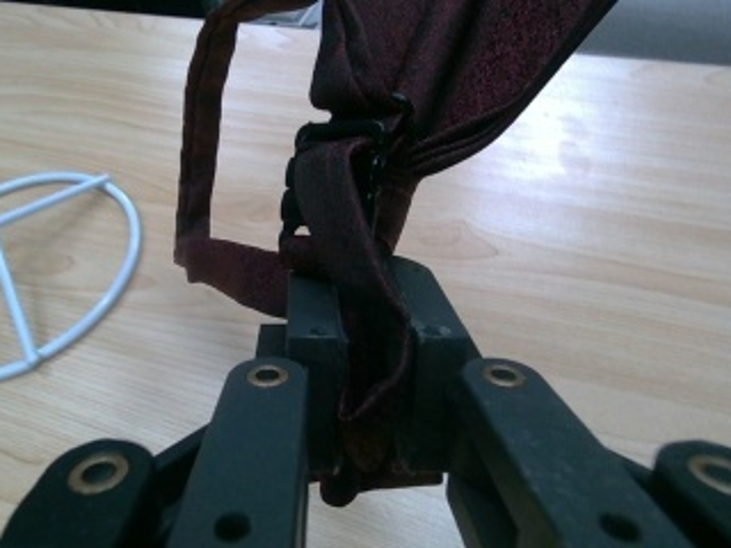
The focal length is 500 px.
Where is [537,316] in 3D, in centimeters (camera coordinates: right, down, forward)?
(7.7, 1.9, 23.2)

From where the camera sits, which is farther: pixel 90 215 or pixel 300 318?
pixel 90 215

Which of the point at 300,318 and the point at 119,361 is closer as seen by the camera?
the point at 300,318

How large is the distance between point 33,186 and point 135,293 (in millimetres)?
117

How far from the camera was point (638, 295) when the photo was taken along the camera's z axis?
0.238m

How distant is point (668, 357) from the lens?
0.723 ft

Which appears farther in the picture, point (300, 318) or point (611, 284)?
point (611, 284)

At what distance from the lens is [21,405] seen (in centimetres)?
20.5

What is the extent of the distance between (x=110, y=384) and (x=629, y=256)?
249 mm

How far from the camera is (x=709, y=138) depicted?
29.8 centimetres

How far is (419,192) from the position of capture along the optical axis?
10.88 inches

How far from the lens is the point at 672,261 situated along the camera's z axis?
0.249 metres

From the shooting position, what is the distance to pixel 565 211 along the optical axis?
0.267 m

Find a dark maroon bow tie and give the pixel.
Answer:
(371, 229)

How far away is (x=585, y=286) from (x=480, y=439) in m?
0.194

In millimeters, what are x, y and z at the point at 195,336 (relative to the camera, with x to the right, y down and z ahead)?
(-80, 29, 225)

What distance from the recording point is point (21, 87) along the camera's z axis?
34.6 cm
